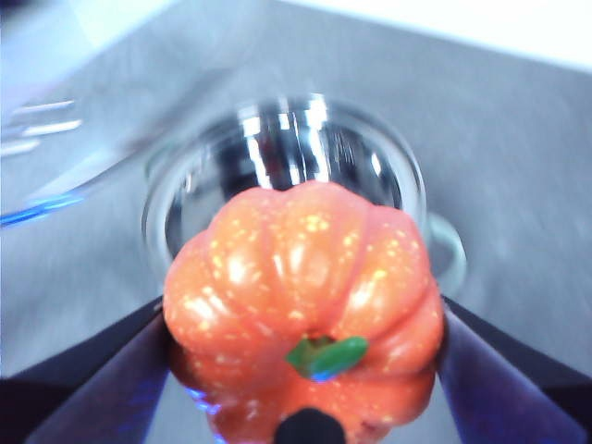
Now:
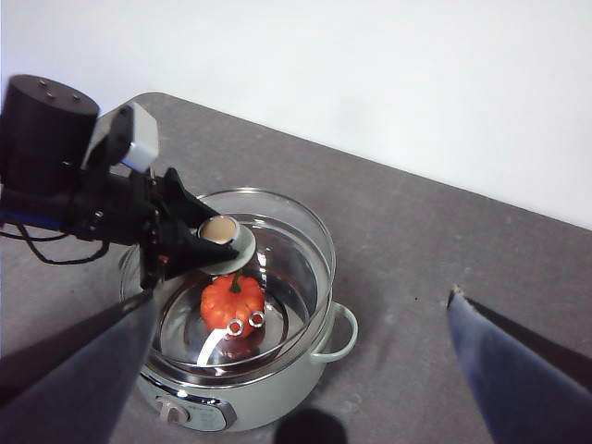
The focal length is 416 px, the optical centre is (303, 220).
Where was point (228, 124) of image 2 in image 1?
[289, 16]
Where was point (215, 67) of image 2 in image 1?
out of view
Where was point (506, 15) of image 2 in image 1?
out of view
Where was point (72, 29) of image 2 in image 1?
out of view
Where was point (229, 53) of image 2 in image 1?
out of view
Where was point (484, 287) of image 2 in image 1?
out of view
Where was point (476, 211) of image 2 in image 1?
out of view
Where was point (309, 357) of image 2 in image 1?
hidden
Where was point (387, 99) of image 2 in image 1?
out of view
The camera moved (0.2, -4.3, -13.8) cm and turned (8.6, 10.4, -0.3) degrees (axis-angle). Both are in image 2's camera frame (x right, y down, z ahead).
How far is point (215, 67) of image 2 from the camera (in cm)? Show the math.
Match in image 1: out of view, so can't triangulate
Depth by eye ≈ 92.0 cm
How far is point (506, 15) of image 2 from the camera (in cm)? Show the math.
Match in image 1: out of view, so can't triangulate
Depth by eye ≈ 60.7 cm
